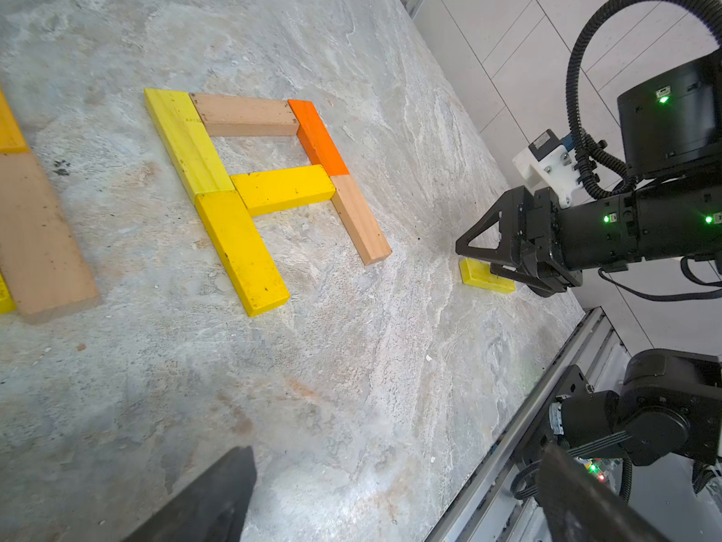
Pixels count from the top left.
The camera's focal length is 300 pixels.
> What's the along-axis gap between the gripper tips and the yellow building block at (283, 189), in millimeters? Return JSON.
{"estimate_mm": 204}
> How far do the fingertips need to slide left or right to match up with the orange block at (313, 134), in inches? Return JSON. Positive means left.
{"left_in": 3.3}
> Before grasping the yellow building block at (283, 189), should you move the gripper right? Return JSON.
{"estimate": false}
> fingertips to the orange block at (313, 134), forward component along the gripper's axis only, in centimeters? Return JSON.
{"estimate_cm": 27.8}
